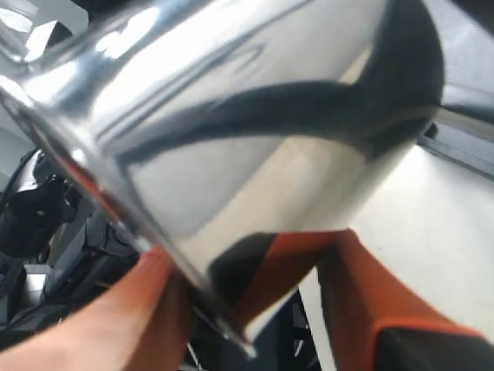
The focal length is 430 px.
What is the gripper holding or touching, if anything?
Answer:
A shiny silver metal cylinder
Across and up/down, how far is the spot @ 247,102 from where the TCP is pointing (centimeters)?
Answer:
The end effector points straight at the spot @ 247,102 after shifting 0.3 centimeters to the left and 5.1 centimeters up.
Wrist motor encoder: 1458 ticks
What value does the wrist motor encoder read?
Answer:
1458 ticks
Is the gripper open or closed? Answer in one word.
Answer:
Open
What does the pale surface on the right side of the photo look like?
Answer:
A plain, smooth whitish surface
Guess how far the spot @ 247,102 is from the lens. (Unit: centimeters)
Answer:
The camera depth at the spot @ 247,102 is 8.0 centimeters.
